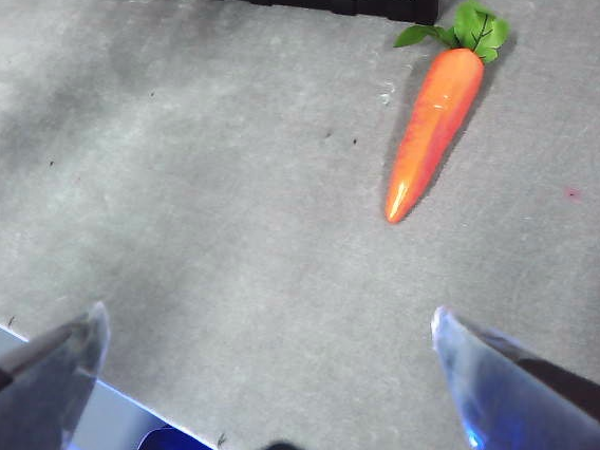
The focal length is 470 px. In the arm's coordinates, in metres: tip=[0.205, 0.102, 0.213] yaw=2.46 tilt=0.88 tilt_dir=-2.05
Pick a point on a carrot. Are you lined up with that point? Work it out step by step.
Carrot: at (479, 34)
Going straight down, the gripper lands at: (345, 413)
Error right in the image ~ 0.124 m
Error up in the image ~ 0.265 m
Image right, in the arm's axes = (cos(yaw), sin(yaw)) = (cos(2.46), sin(2.46)) = (-0.777, 0.630)
Image up, in the arm's axes = (-sin(yaw), cos(yaw)) = (-0.630, -0.777)
Move = error right * image right + error up * image up = 0.124 * (-0.777, 0.630) + 0.265 * (-0.630, -0.777) = (-0.263, -0.128) m
New position = tip + move = (0.205, 0.102) + (-0.263, -0.128) = (-0.058, -0.026) m
Length of the move = sqrt((-0.263)**2 + (-0.128)**2) = 0.292 m
Lined up (within 0.02 m)? 0.292 >= 0.02, so no
